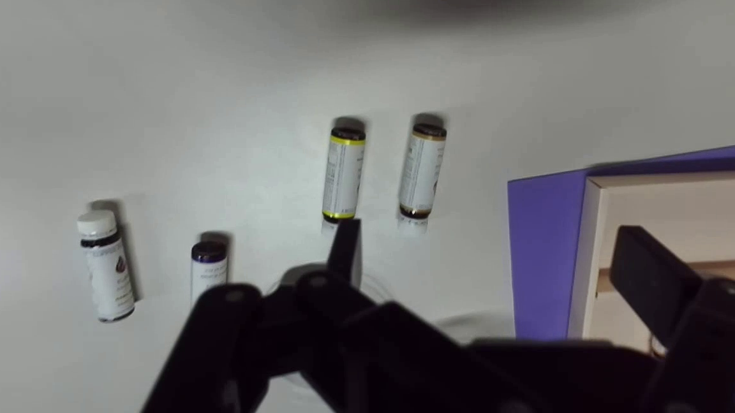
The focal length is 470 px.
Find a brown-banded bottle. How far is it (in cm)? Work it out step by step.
Pixel: (423, 170)
Edges: (409, 233), (431, 124)
Span in pixels = √((431 - 409)² + (233 - 124)²) = 111 px
Real span ≈ 8.5 cm
Distance = focal length × real span / span in pixels = 470 × 8.5 / 111 = 36.0 cm
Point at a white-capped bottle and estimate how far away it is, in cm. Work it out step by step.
Pixel: (111, 273)
Edges: (94, 209), (118, 320)
Span in pixels = √((118 - 94)² + (320 - 209)²) = 114 px
Real span ≈ 8.1 cm
Distance = focal length × real span / span in pixels = 470 × 8.1 / 114 = 33.4 cm
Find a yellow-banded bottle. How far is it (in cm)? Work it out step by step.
Pixel: (344, 173)
Edges: (325, 178), (359, 182)
Span in pixels = √((359 - 325)² + (182 - 178)²) = 34 px
Real span ≈ 2.3 cm
Distance = focal length × real span / span in pixels = 470 × 2.3 / 34 = 31.8 cm
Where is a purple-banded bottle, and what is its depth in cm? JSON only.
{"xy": [208, 270], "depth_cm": 33.3}
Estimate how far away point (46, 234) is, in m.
0.332
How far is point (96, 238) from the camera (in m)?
0.313
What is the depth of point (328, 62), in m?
0.312
